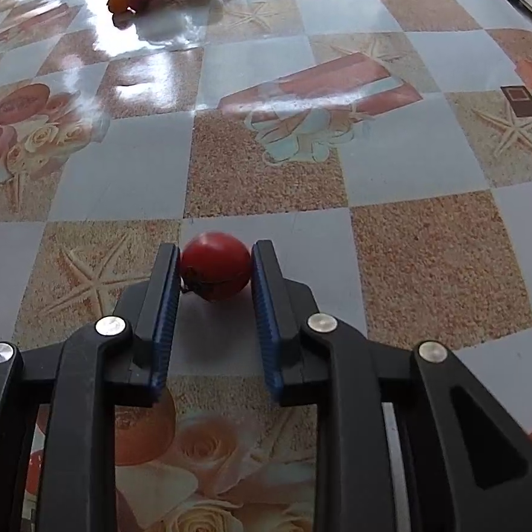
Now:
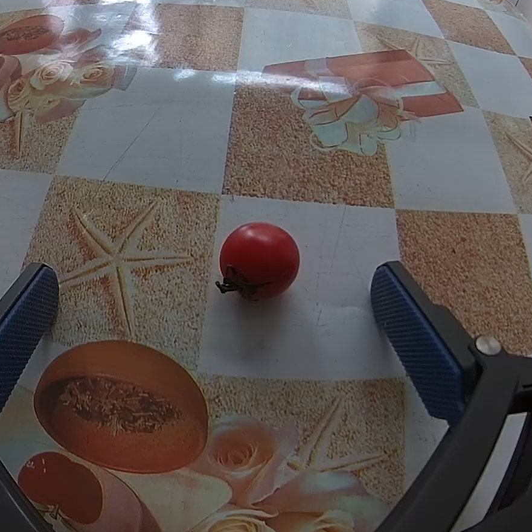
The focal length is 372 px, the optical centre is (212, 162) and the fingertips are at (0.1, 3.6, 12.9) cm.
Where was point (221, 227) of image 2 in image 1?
[182, 247]
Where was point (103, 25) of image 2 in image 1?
[82, 86]
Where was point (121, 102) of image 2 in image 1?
[97, 153]
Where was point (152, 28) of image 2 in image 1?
[123, 81]
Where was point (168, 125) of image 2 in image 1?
[137, 166]
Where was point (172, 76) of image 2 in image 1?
[140, 122]
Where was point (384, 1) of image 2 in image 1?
[340, 9]
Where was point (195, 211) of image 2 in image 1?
[160, 236]
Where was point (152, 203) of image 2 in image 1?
[124, 234]
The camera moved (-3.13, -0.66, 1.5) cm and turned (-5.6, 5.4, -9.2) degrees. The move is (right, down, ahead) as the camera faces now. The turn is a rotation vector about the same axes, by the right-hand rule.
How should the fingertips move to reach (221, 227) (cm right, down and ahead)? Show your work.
Match in image 1: (182, 247)
Lens distortion: small
With the camera's turn undone = (182, 247) rotated by (5.6, -5.4, 9.2) degrees = (137, 202)
Parallax in x = 137 - 221 = -84 px
Pixels from centre = 137 - 212 = -75 px
Depth = (focal length · move right - pixels from centre · move ahead) / parallax = (372 · (-3.13) - (-75) · 1.5) / (-84) = (-1164.36 - (-112.5)) / (-84) = -1051.86 / (-84) = 12.5 cm
Right of the camera = (x - centre x) · depth / focal length = (221 - 212) · 12.5 / 372 = 0.3 cm
Down from the camera = (y - centre y) · depth / focal length = (227 - 162) · 12.5 / 372 = 2.2 cm
Offset = (right, down, depth) - fingertips = (0.3, 2.2, 12.5) - (0.1, 3.6, 12.9) = (0.2, -1.4, -0.4) cm
Between the fingers? maybe
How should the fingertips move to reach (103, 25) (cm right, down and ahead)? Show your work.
Match in image 1: (82, 86)
Lens distortion: significant, but it mostly cancels in the depth
With the camera's turn undone = (82, 86) rotated by (5.6, -5.4, 9.2) degrees = (55, 19)
Parallax in x = 55 - 103 = -48 px
Pixels from centre = 55 - 212 = -157 px
Depth = (focal length · move right - pixels from centre · move ahead) / parallax = (372 · (-3.13) - (-157) · 1.5) / (-48) = (-1164.36 - (-235.5)) / (-48) = -928.86 / (-48) = 19.4 cm
Right of the camera ≈ -6.2 cm
Down from the camera ≈ -7.8 cm
Offset = (right, down, depth) - fingertips = (-6.2, -7.8, 19.4) - (0.1, 3.6, 12.9) = (-6.3, -11.4, 6.5) cm
Between the fingers? no
